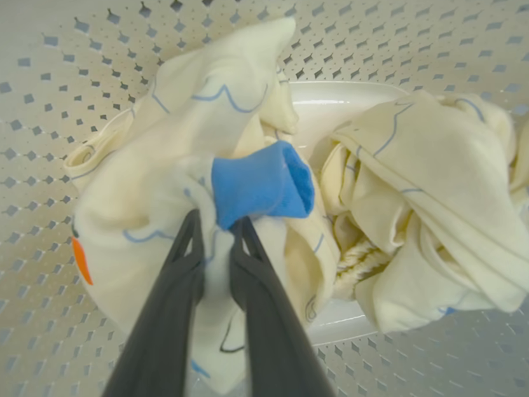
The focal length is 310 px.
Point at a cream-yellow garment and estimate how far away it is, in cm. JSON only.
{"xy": [433, 178], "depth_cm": 13.2}
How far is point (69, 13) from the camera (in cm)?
9.9
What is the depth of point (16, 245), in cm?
13.6
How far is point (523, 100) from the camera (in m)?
0.14
